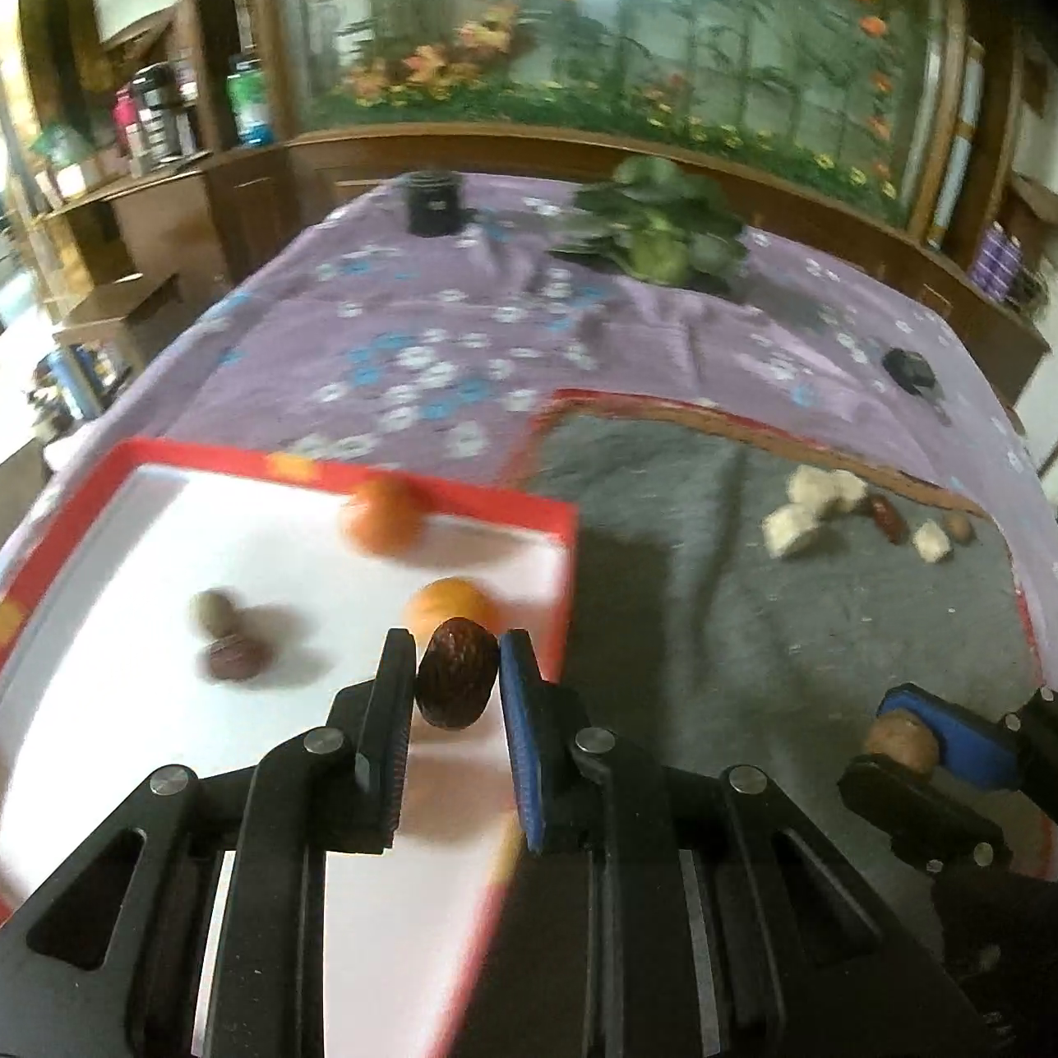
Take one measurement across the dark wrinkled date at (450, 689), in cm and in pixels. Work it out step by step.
Actual span ≈ 2.7 cm
Edge pixels: (438, 726), (474, 623)
Span in the image = √((474 - 438)² + (726 - 623)²) = 109 px
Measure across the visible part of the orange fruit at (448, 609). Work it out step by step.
Actual span ≈ 3.4 cm
Edge pixels: (404, 616), (495, 602)
Span in the image = √((495 - 404)² + (616 - 602)²) = 92 px
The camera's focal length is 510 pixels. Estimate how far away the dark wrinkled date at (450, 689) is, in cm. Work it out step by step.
Distance from the camera = focal length × actual span / span in the image = 510 × 2.7 / 109 = 12.6 cm
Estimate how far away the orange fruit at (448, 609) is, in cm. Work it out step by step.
Distance from the camera = focal length × actual span / span in the image = 510 × 3.4 / 92 = 18.8 cm
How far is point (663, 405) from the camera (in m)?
0.278
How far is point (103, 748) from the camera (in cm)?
16.5
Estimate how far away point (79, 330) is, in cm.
104.6
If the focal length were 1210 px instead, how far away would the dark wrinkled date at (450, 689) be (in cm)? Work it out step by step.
Distance from the camera = focal length × actual span / span in the image = 1210 × 2.7 / 109 = 30.0 cm
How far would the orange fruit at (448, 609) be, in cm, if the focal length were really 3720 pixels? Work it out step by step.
Distance from the camera = focal length × actual span / span in the image = 3720 × 3.4 / 92 = 137.5 cm
